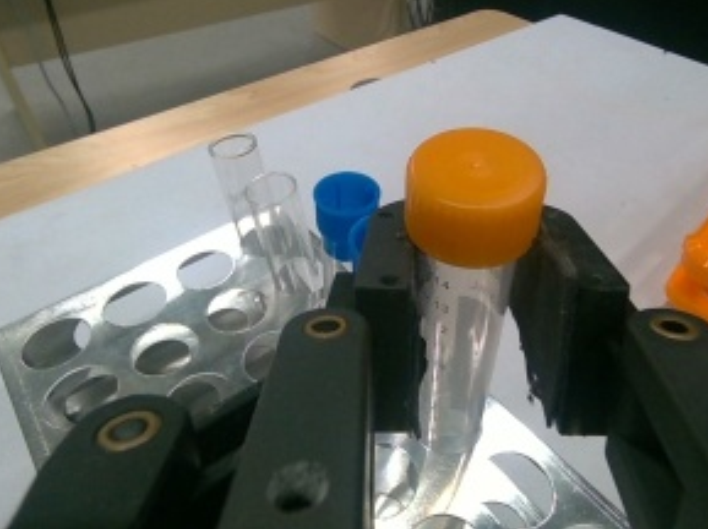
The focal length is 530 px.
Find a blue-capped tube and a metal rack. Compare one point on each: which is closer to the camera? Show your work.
Blue-capped tube: at (344, 206), depth ~ 12.4 cm
Metal rack: at (113, 348), depth ~ 15.4 cm
Compare the depths: 12.4 < 15.4
Closer to the camera: blue-capped tube
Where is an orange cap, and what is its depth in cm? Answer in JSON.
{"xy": [476, 194], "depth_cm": 7.9}
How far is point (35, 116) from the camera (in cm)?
136.7
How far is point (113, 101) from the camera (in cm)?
175.5
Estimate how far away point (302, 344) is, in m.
0.069
